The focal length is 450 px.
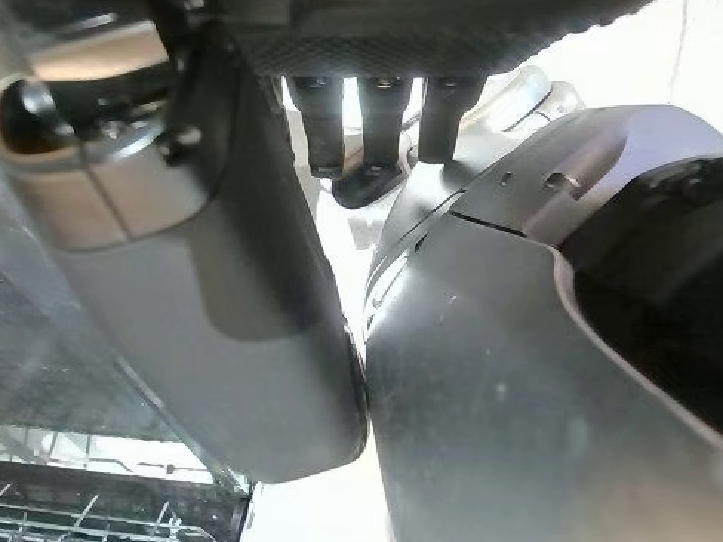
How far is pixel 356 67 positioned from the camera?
0.239 ft

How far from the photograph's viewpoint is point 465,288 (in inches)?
3.52

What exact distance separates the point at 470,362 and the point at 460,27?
0.05 m

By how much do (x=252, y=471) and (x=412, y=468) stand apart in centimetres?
3.3

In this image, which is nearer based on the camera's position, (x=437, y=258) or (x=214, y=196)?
(x=214, y=196)

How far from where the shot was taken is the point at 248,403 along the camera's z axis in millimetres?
74

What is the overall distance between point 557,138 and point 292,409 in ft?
0.30

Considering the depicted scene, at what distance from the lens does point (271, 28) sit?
0.198 feet

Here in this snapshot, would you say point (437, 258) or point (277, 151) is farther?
point (437, 258)

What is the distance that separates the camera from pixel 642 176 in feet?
0.30

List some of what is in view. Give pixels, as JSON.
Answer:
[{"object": "wire rack", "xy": [22, 539]}]

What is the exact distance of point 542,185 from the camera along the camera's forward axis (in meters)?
0.10

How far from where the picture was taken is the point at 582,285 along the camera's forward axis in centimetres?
7.9

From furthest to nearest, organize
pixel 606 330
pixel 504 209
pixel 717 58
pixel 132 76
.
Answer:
pixel 717 58
pixel 504 209
pixel 606 330
pixel 132 76

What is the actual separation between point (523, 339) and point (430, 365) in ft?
0.06

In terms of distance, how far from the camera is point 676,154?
95 millimetres

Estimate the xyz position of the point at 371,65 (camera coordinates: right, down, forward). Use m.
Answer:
(0.002, -0.034, 0.072)

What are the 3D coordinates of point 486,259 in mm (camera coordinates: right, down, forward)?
(25, -2, 92)
